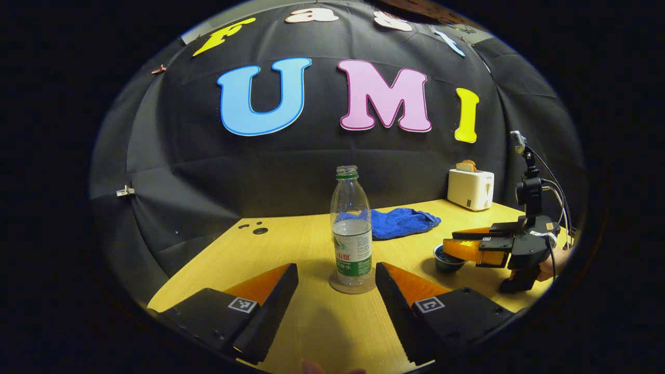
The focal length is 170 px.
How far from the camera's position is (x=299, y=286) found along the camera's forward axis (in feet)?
0.855

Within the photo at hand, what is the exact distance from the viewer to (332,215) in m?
0.234

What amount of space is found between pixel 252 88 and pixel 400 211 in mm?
683

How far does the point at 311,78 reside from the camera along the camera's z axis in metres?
0.417

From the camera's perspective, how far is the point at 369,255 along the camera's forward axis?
24.2cm

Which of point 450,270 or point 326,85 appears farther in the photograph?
point 326,85

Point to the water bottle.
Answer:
(352, 228)

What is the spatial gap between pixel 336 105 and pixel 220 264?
0.606 metres

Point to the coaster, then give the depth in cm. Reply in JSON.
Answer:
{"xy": [352, 285], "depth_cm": 24.9}

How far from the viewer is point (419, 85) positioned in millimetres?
456

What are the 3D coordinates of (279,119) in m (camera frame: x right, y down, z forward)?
(-0.172, -0.243, 0.449)

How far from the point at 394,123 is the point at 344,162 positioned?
234mm

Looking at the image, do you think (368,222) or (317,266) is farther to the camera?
(317,266)

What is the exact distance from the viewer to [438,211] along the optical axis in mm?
565

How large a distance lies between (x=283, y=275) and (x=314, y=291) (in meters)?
0.175

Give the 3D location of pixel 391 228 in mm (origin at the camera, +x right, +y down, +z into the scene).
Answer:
(154, 121, 446)

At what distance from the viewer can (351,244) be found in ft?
0.740

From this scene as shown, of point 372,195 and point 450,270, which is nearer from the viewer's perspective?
point 450,270

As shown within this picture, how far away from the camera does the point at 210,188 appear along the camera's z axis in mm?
516
